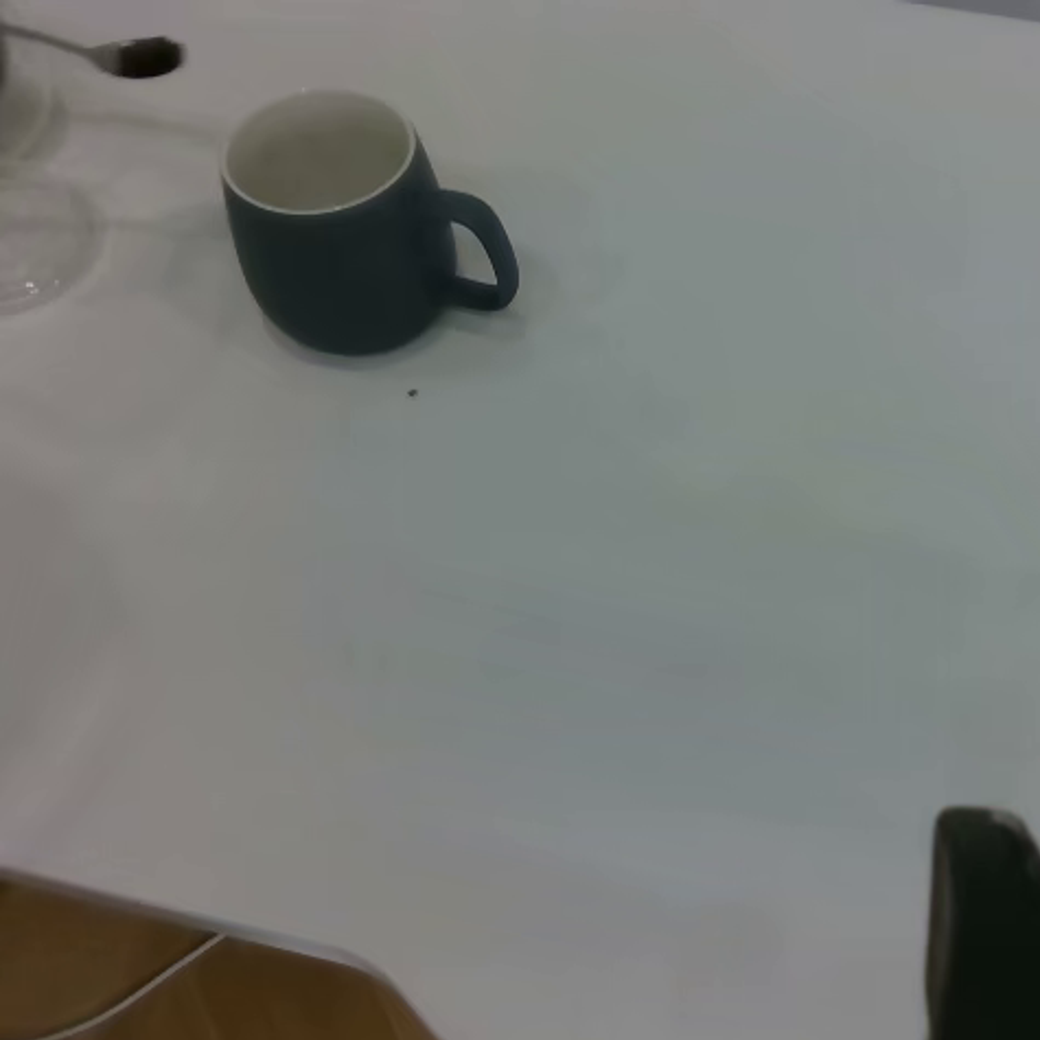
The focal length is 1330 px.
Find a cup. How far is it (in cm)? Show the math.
Location: (340, 222)
Opposite edges: (314, 93), (409, 343)
Size in the image = sqrt((409 - 314)^2 + (343 - 93)^2) = 267 px
Actual size: about 10.9 cm
Distance from the camera = focal length * actual size / size in the image = 1330 * 10.9 / 267 = 54.3 cm
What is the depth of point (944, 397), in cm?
57.5
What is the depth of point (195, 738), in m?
0.503
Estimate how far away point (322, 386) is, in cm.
59.0
